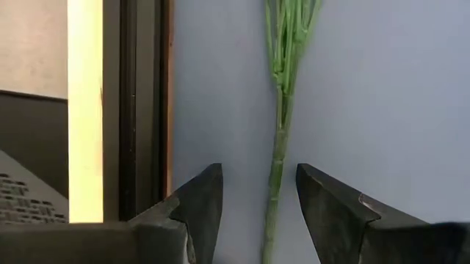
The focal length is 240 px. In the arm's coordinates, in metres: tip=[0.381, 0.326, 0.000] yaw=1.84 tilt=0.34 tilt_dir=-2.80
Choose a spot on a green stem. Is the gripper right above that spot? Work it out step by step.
Green stem: pixel (277, 165)
Spot straight below the gripper: (259, 175)
Error right in the image ≈ 0.008 m
Error up in the image ≈ 0.005 m
Image right, in the arm's axes = (cos(yaw), sin(yaw)) = (cos(1.84), sin(1.84)) = (-0.266, 0.964)
Image up, in the arm's axes = (-sin(yaw), cos(yaw)) = (-0.964, -0.266)
Move = error right × image right + error up × image up = 0.008 × (-0.266, 0.964) + 0.005 × (-0.964, -0.266) = (-0.007, 0.006) m
Target = tip + move = (0.381, 0.326) + (-0.007, 0.006) = (0.374, 0.332) m
Length of the move = √((-0.007)² + 0.006²) = 0.009 m
Lined up (within 0.02 m)? 0.009 < 0.02, so yes
